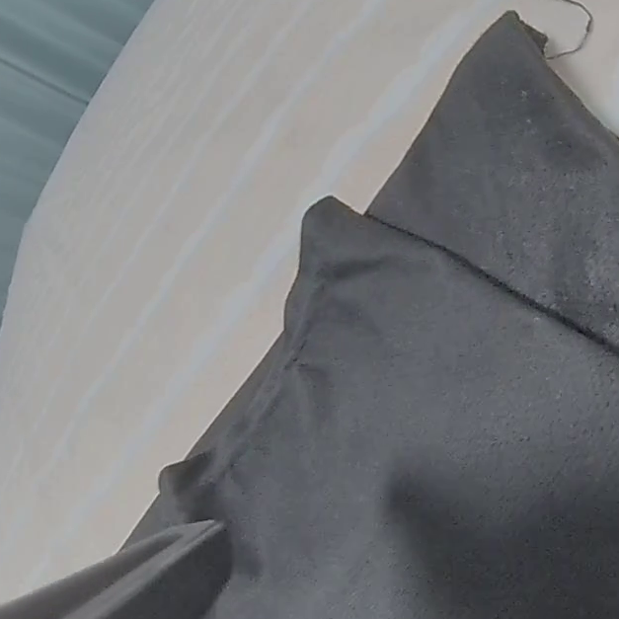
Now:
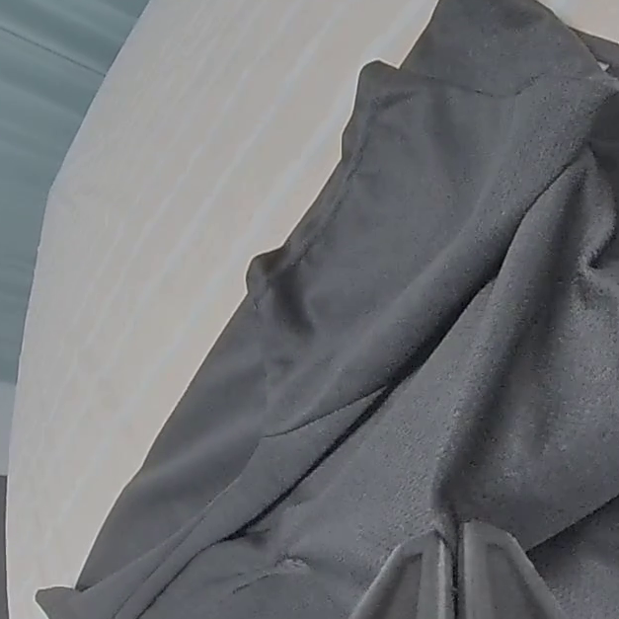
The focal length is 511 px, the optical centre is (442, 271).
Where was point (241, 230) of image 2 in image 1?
[181, 359]
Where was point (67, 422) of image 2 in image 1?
[14, 512]
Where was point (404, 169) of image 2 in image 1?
[378, 365]
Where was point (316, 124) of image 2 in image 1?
[269, 241]
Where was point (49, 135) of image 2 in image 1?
[30, 166]
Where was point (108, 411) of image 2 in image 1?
[48, 525]
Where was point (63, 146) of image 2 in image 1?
[44, 178]
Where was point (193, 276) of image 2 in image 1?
[128, 403]
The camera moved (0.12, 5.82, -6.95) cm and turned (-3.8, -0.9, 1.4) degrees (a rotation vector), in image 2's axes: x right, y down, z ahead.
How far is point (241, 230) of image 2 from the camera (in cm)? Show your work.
Match in image 1: (181, 359)
Lens distortion: too large to triangulate
Depth by eye ≈ 30.4 cm
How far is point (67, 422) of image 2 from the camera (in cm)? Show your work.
Match in image 1: (14, 512)
Lens distortion: too large to triangulate
Depth by eye ≈ 49.0 cm
